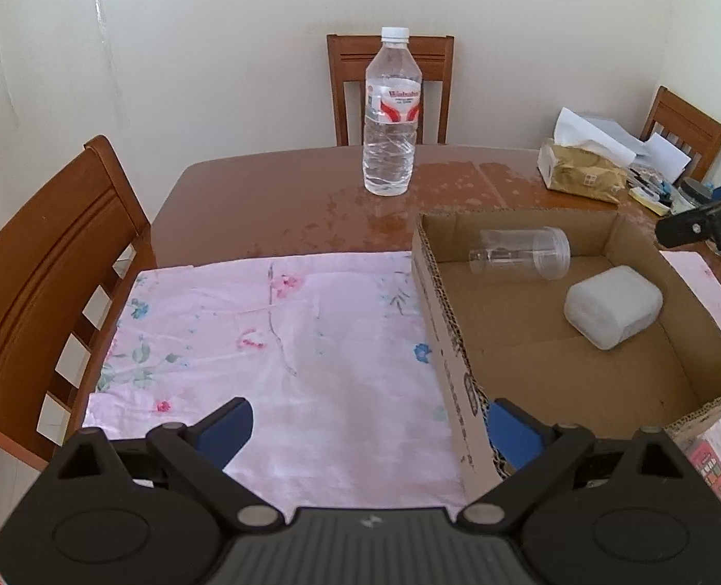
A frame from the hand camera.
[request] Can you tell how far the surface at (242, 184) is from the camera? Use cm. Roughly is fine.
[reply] About 53 cm.
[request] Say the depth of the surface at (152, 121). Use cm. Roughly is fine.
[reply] About 110 cm.
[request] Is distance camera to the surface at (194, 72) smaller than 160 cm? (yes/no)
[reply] Yes.
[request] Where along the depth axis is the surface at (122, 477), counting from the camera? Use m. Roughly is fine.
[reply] About 0.06 m.
